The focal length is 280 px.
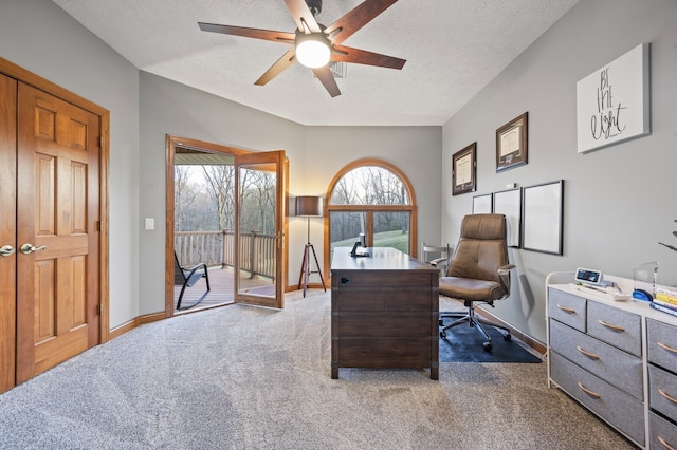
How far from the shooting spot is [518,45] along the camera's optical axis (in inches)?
102

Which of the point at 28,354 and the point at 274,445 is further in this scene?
the point at 28,354

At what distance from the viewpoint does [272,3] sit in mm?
2090

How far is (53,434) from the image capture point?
59.2 inches

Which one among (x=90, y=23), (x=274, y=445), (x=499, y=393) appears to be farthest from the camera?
(x=90, y=23)

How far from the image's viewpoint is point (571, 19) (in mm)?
2146

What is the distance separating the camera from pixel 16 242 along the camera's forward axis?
6.41ft

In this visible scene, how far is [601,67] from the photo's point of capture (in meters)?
1.91

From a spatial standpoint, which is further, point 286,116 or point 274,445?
point 286,116

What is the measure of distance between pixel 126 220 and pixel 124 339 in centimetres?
117

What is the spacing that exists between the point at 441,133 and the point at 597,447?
434 centimetres

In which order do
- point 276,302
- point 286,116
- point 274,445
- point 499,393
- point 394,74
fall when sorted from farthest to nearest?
point 286,116 → point 276,302 → point 394,74 → point 499,393 → point 274,445

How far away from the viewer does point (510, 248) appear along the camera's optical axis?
2.98 metres

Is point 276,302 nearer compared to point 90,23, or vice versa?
point 90,23

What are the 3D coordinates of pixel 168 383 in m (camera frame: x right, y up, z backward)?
(-1.18, -1.11, -1.98)

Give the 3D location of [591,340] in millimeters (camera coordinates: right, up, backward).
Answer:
(1409, -644, -1574)

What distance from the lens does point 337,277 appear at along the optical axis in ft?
6.52

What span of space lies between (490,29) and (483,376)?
2776 millimetres

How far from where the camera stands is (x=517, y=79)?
2.81m

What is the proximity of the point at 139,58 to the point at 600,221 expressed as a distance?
13.9ft

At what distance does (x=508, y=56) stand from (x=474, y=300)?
2.39 meters

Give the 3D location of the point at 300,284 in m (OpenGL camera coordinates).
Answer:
(-0.63, -1.00, -4.71)

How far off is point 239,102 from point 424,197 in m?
3.21
